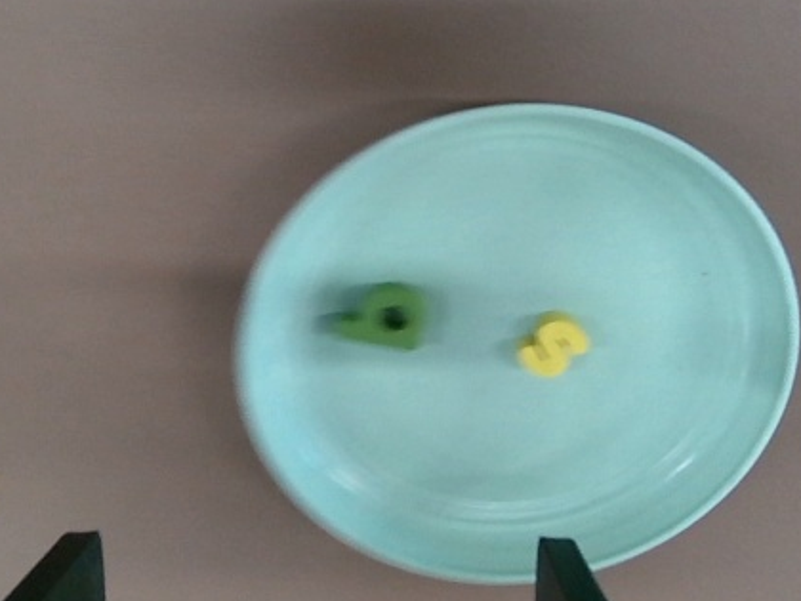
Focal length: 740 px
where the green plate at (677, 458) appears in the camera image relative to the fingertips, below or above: Above.
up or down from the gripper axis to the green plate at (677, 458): Down.
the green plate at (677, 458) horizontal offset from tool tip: Right by 13.1 cm.
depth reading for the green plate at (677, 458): 29.2 cm.
